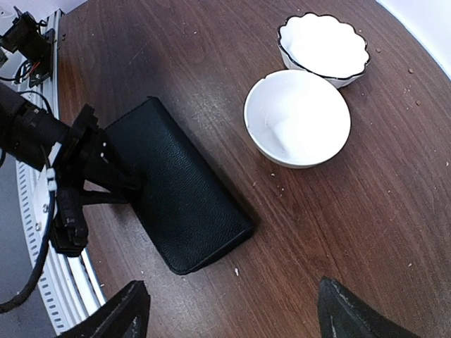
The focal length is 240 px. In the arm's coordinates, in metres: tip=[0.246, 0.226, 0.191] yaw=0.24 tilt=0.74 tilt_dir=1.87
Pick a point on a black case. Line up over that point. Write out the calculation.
Black case: pixel (193, 220)
Spot straight below the gripper: (242, 263)
Offset right in the picture ≈ -0.051 m
Offset up in the picture ≈ 0.051 m
Picture right, in the arm's axes = (cos(yaw), sin(yaw)) = (cos(0.24), sin(0.24)) = (0.971, 0.238)
Picture up, in the arm's axes = (-sin(yaw), cos(yaw)) = (-0.238, 0.971)
Move = offset right × picture right + offset up × picture up = -0.051 × (0.971, 0.238) + 0.051 × (-0.238, 0.971) = (-0.062, 0.037) m
Target = tip + move = (0.246, 0.226) + (-0.062, 0.037) = (0.184, 0.263) m
Length of the move = √((-0.062)² + 0.037²) = 0.072 m
Lined up before moving (within 0.02 m)? 0.072 ≥ 0.02, so no
